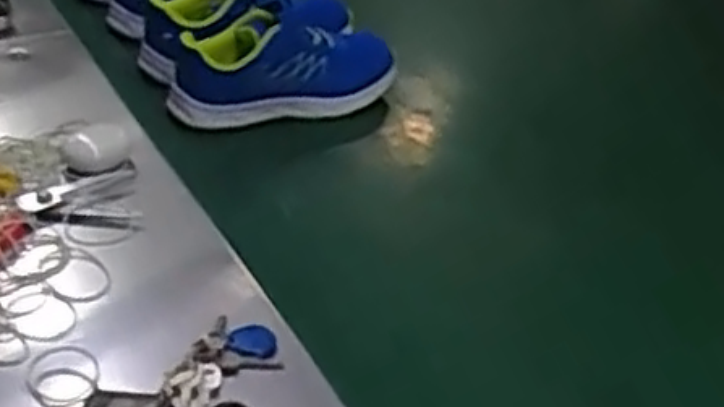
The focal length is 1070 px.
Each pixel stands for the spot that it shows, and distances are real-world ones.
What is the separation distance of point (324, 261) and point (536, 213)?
0.187m

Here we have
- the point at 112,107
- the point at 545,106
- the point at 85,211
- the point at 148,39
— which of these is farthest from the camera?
the point at 545,106

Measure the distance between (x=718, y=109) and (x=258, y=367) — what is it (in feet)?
1.883

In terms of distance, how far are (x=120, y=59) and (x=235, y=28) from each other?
0.152 metres

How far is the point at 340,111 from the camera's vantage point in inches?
38.06

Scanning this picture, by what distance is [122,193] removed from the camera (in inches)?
30.81

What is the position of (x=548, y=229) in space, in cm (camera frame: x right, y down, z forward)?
(15.5, 2.2, 93.3)

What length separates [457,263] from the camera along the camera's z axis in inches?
36.11

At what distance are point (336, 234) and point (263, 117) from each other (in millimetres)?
121

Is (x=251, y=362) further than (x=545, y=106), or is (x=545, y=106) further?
(x=545, y=106)

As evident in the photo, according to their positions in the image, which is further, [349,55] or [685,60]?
[685,60]

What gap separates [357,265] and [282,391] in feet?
0.931

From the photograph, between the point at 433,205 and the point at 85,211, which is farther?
the point at 433,205

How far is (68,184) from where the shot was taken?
0.764 meters

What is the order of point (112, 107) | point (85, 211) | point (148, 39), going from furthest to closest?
1. point (148, 39)
2. point (112, 107)
3. point (85, 211)

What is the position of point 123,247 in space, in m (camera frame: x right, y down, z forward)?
(-0.165, 0.031, 0.726)

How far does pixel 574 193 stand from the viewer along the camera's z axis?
953mm

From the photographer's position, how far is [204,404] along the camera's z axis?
60.1 cm

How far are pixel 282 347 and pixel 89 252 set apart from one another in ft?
0.542

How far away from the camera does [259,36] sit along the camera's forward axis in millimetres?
922

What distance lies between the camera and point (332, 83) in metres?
0.964

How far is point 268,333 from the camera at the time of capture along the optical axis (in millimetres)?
663

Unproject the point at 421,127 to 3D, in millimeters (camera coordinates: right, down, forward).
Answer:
(51, -67, 956)
